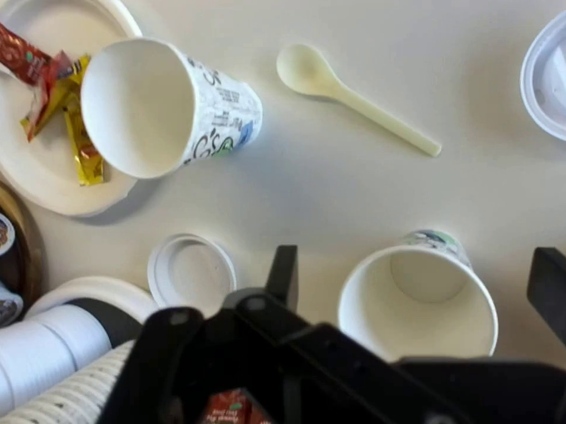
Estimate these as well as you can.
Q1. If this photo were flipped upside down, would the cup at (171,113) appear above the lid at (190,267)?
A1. no

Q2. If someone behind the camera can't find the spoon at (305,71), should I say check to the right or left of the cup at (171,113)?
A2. right

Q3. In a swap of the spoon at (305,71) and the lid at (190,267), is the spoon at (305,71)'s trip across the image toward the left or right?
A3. left

